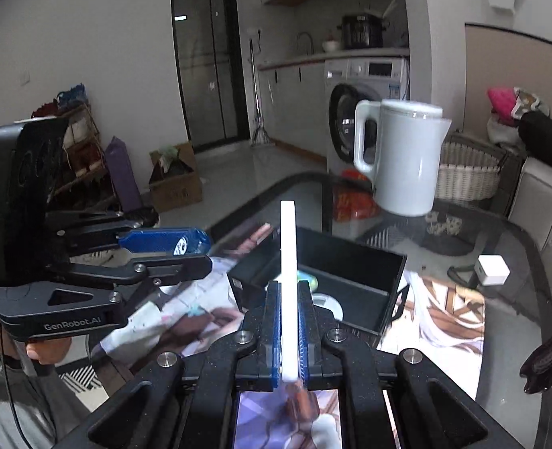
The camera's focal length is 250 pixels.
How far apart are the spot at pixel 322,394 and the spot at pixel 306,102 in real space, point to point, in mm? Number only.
1987

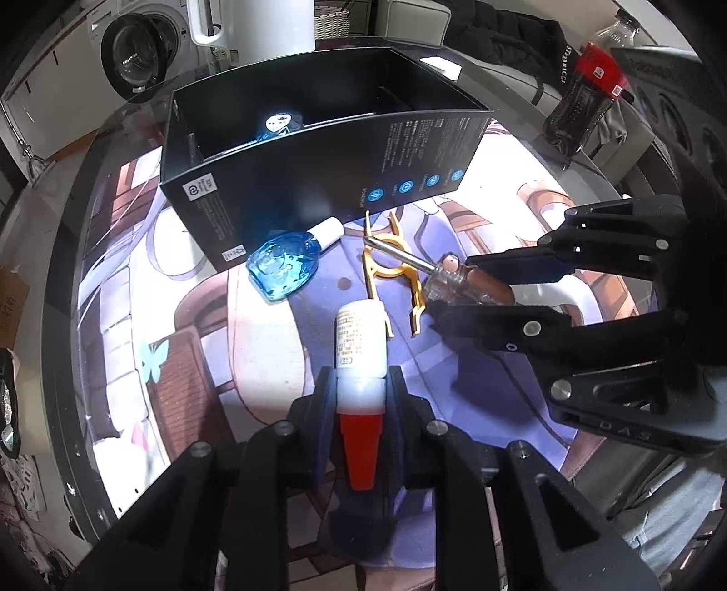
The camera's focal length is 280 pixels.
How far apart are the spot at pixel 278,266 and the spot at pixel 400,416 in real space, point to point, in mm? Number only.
97

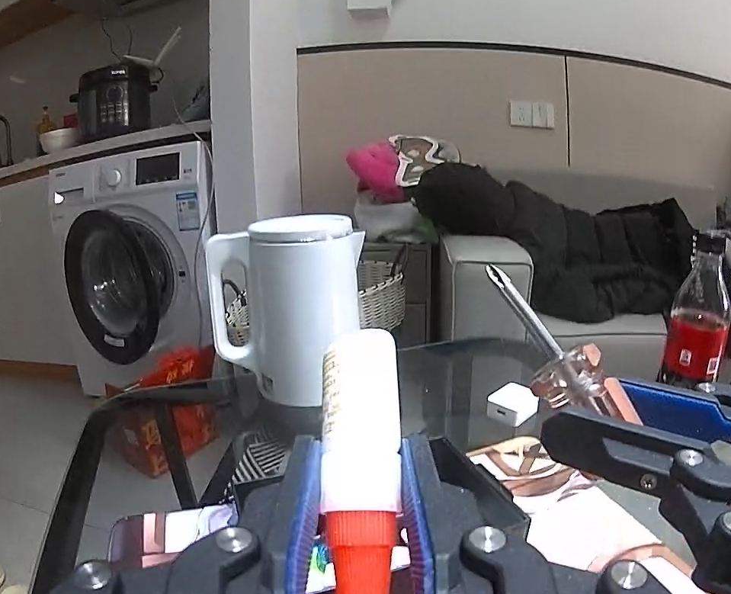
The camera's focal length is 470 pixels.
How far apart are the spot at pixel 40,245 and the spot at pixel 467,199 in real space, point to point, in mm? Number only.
1500

